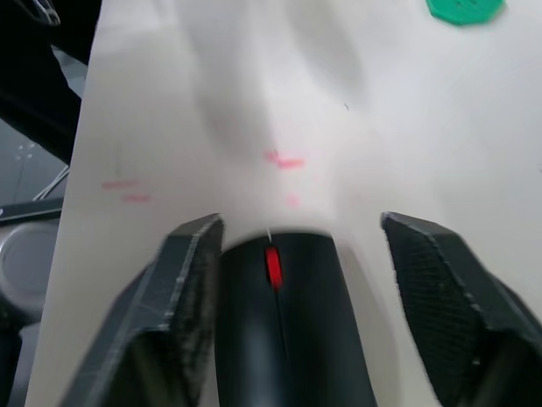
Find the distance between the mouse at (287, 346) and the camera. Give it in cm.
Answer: 12.3 centimetres
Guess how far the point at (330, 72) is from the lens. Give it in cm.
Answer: 21.0 centimetres
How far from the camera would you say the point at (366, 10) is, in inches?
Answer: 9.0 inches
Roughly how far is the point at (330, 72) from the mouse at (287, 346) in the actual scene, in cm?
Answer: 16.0 centimetres
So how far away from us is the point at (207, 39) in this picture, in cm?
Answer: 23.2 centimetres
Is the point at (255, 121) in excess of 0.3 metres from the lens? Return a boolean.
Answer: False
